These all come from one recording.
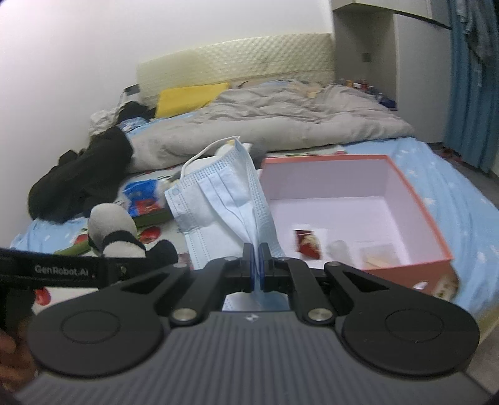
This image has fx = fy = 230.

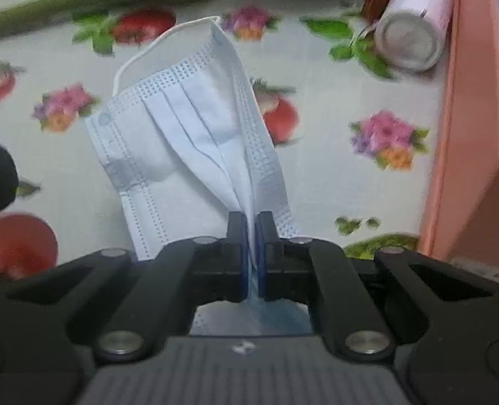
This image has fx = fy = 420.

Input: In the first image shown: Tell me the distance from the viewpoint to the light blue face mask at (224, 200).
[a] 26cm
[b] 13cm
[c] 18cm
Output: c
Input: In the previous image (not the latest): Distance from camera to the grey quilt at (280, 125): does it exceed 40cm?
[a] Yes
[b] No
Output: a
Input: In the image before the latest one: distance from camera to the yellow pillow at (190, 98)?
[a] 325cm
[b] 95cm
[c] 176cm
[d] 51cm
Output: c
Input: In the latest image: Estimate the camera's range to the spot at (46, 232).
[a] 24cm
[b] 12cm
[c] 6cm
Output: a
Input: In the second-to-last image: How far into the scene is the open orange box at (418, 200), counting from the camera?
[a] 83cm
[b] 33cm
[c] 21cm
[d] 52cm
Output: b
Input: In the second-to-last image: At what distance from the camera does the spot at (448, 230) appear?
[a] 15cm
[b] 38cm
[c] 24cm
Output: b
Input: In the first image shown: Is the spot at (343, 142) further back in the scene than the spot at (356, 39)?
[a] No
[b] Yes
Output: a
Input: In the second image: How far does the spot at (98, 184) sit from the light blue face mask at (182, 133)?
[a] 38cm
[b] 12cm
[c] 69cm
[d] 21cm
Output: b
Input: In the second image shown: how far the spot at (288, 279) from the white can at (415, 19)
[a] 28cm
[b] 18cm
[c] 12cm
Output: a
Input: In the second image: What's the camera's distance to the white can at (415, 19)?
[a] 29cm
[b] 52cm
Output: a
